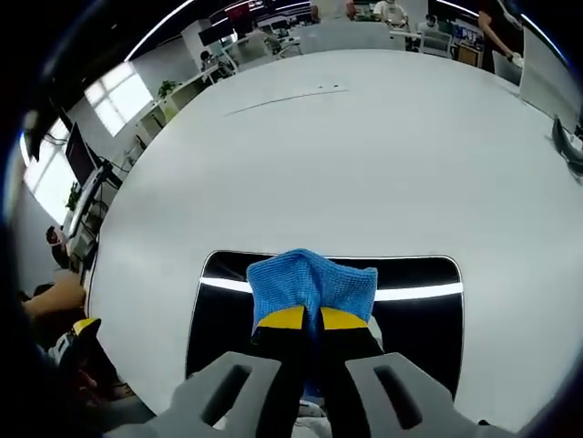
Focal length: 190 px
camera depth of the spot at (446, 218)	143 mm
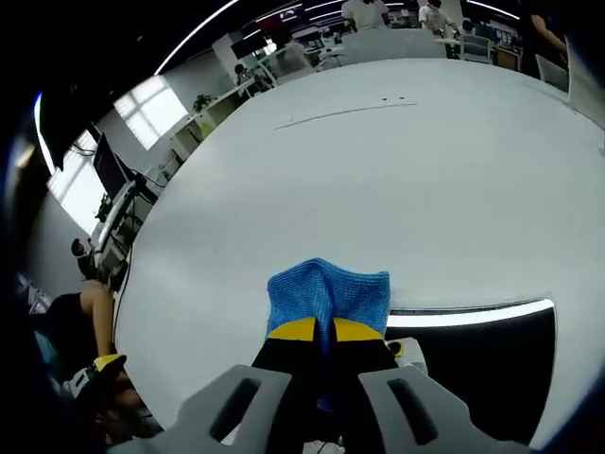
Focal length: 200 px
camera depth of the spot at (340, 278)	108 mm
